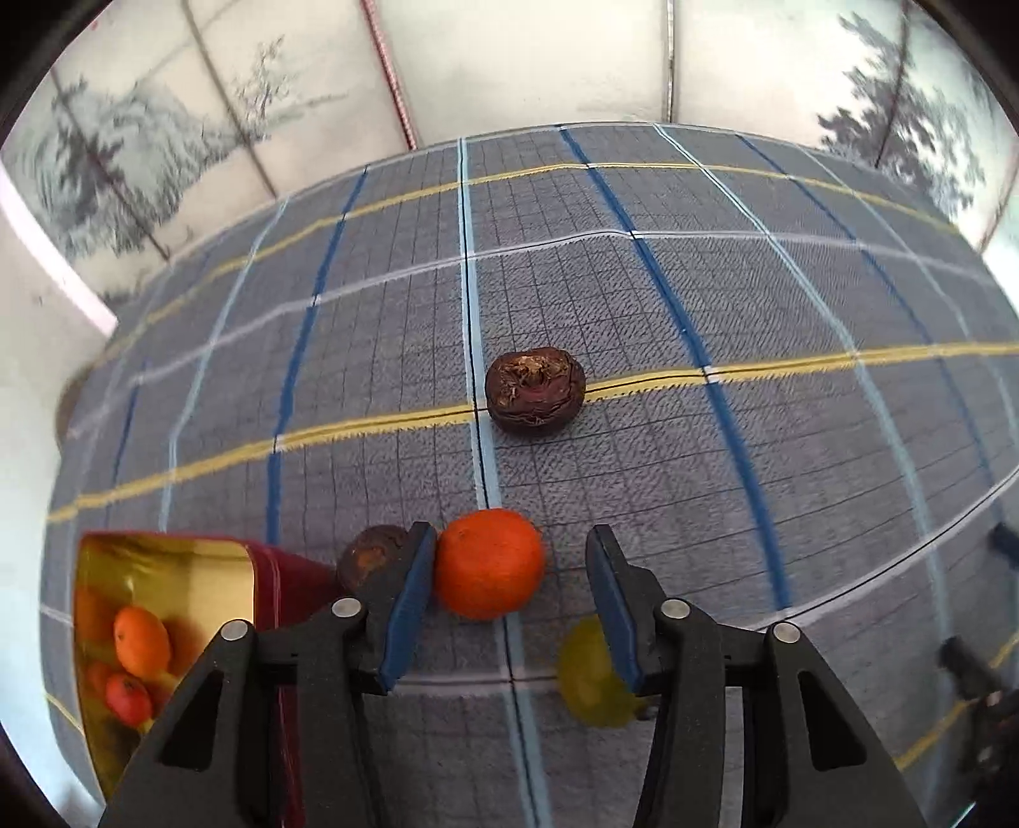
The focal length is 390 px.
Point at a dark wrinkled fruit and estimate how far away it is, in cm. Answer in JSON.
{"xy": [535, 392], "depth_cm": 14.4}
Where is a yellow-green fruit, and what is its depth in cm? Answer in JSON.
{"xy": [593, 676], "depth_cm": 9.1}
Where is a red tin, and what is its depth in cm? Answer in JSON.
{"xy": [287, 586], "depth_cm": 10.4}
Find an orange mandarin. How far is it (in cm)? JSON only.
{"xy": [491, 564], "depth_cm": 10.4}
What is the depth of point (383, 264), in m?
0.231
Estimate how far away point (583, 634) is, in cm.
10.2
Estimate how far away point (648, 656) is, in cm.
6.3
